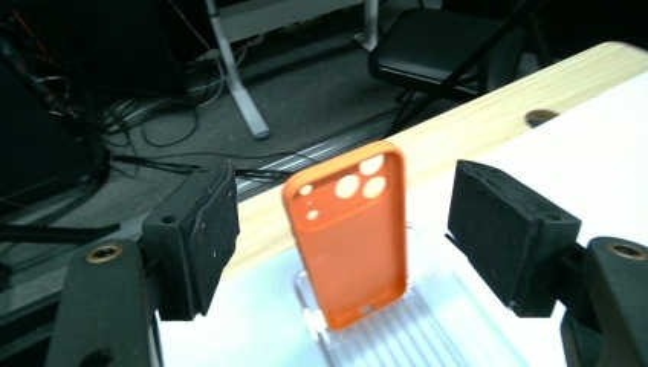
Which lies at the greater depth: the spot at x=615, y=66 or the spot at x=109, y=20? Answer in a sentence.
Of the spot at x=615, y=66 and the spot at x=109, y=20, the one sitting further away is the spot at x=109, y=20.

Is the spot at x=123, y=123 further away from the camera than the spot at x=72, y=191? (Y/N)
Y

What's the camera depth reading for the spot at x=392, y=71? Answer in a sentence.
The spot at x=392, y=71 appears at a camera distance of 0.91 m.

depth of the spot at x=26, y=228
Answer in a sentence.
From the lens, the spot at x=26, y=228 is about 1.00 m away.

From the spot at x=392, y=71, how far is the spot at x=72, y=191? Answer in a sentence.
The spot at x=392, y=71 and the spot at x=72, y=191 are 1.26 m apart.

Let me know the depth of the spot at x=349, y=94. Answer in a sentence.
The scene depth at the spot at x=349, y=94 is 1.53 m.

